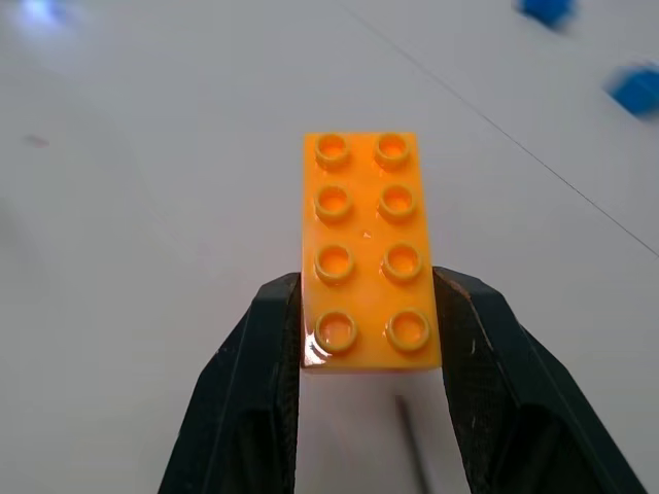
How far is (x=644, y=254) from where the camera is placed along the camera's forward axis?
0.727 feet

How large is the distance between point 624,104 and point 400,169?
301 mm

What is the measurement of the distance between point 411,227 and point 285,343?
0.044 meters

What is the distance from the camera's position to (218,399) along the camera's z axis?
0.061 metres

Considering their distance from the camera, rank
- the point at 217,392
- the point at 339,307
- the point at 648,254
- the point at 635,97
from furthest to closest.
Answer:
the point at 635,97
the point at 648,254
the point at 339,307
the point at 217,392

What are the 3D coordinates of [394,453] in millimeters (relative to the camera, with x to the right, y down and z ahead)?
(21, 62, 121)

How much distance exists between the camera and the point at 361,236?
9.5cm

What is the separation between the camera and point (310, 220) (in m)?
0.098

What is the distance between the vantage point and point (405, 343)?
0.082 m

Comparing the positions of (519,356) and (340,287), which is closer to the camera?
(519,356)

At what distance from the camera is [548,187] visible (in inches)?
9.32

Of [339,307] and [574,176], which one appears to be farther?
[574,176]

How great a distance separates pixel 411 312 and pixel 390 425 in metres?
0.057

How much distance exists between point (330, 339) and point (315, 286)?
0.012 m

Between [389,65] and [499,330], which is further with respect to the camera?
[389,65]

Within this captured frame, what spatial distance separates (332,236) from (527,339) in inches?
1.84

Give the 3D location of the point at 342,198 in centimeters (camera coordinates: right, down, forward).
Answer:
(0.4, -1.2, 10.0)

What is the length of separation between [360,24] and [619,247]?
0.739 ft

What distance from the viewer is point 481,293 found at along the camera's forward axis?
2.94 inches

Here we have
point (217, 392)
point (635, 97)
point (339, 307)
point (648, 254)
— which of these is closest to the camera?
point (217, 392)

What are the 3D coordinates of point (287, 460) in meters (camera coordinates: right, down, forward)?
(-0.006, 0.036, 0.068)

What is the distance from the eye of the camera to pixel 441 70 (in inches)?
11.18

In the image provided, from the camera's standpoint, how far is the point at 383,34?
295 mm
